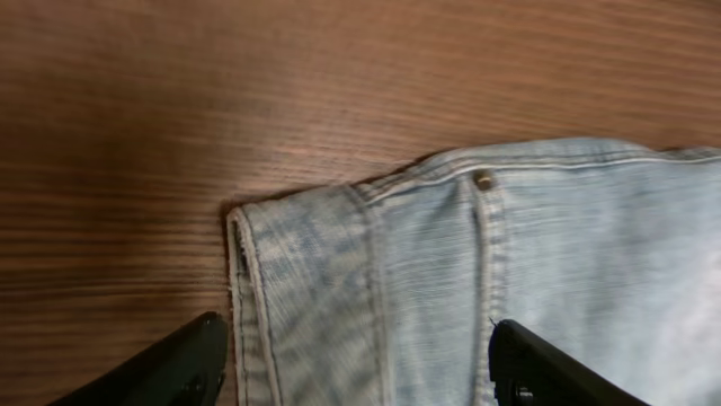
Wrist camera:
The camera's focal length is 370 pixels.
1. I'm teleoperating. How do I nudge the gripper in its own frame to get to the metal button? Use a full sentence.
To bring the fingertips to the metal button, the gripper must move 5.0 cm right, 1.6 cm up and 7.0 cm forward.
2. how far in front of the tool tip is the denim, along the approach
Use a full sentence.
Along the tool axis, the denim sits beyond the tool tip by 4.3 cm.
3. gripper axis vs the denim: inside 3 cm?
yes
